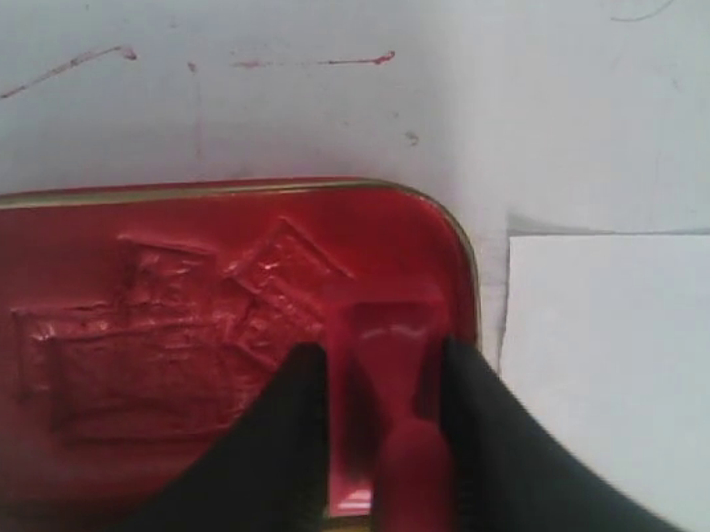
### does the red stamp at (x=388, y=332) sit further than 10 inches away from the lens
no

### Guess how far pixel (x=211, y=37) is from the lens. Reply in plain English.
I'd estimate 6.3 inches.

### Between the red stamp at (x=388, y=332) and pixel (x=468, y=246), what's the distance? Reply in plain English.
Estimated: 1.9 inches.

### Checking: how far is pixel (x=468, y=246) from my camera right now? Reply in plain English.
Somewhere near 6.1 inches.

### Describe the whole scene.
A gripper with dark, blurry fingers holds a red object over a shallow red tray with a gold-toned rim, and the tray's glossy red surface has angular marks in it. The tray sits on a white surface with a few red streaks near the top. A plain white sheet lies to the right of the tray.

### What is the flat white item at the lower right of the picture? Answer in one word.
Paper

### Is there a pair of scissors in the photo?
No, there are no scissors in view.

